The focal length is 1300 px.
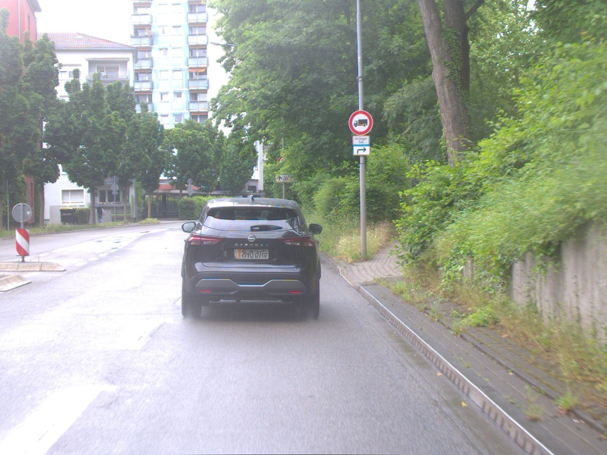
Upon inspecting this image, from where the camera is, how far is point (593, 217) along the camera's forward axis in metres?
10.2

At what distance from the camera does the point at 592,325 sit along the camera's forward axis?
10.3m

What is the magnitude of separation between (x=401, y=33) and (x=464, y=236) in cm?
2523

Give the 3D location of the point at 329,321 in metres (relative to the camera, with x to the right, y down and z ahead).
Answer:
(0.32, 1.16, 16.09)

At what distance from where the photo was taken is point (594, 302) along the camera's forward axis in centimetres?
1058

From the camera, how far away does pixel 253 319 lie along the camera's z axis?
1628cm

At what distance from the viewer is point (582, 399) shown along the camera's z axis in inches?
337

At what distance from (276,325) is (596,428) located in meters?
8.31

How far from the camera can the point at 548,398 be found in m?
9.19

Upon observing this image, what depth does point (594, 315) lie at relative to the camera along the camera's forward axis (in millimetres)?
10559

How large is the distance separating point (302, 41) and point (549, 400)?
3092 centimetres

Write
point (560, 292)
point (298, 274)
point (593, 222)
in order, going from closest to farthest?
point (593, 222)
point (560, 292)
point (298, 274)

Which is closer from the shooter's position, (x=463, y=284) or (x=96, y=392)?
(x=96, y=392)

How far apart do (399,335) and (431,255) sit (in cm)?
522

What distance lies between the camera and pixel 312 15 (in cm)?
3910

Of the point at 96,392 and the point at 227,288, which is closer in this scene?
the point at 96,392

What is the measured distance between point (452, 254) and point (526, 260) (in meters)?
5.06

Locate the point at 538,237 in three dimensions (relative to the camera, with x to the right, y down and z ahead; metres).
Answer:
(2.12, 0.09, 11.75)

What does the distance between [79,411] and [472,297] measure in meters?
7.73

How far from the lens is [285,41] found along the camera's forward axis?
129 feet

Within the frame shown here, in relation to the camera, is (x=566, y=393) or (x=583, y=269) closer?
(x=566, y=393)

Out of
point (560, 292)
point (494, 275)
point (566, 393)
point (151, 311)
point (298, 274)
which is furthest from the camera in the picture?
point (151, 311)

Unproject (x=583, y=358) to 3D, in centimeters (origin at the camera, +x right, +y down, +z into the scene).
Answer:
(219, 102, 1020)
